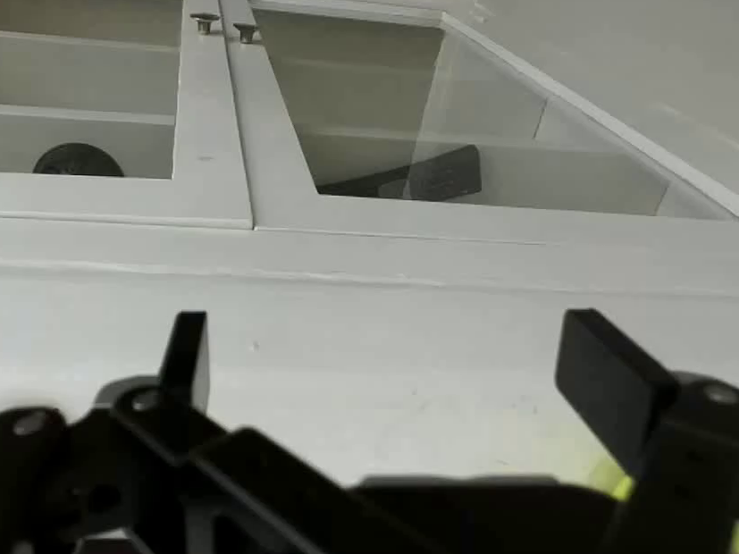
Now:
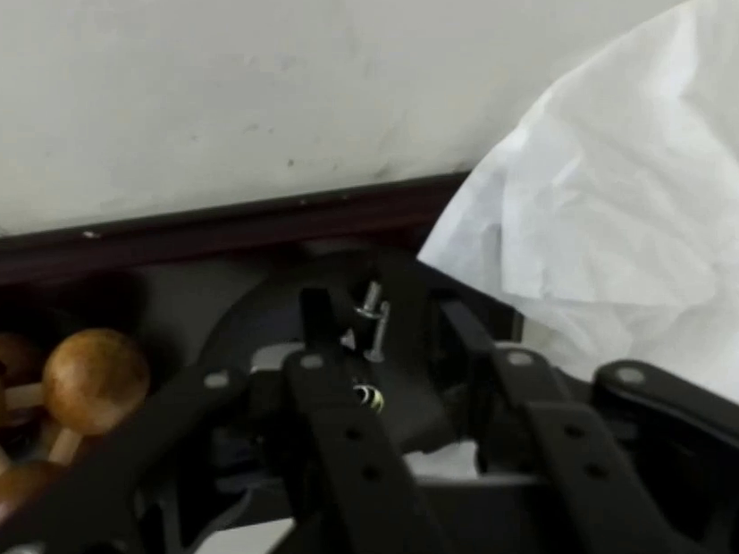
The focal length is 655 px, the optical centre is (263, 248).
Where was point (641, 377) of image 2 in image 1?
on the gripper
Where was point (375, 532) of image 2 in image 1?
on the gripper
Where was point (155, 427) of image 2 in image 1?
on the gripper
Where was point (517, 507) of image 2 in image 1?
on the gripper
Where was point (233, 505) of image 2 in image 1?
on the gripper
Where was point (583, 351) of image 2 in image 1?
out of view
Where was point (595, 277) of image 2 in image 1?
out of view
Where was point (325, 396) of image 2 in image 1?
on the gripper
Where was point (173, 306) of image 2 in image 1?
out of view
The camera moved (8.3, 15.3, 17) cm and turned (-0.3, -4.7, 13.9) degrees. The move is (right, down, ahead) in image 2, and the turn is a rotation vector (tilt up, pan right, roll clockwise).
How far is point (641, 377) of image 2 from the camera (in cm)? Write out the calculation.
Match in image 1: it moves with the camera, so can't triangulate
Depth by eye ≈ 11.8 cm
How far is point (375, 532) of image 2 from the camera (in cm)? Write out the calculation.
Match in image 1: it moves with the camera, so can't triangulate
Depth by eye ≈ 7.6 cm
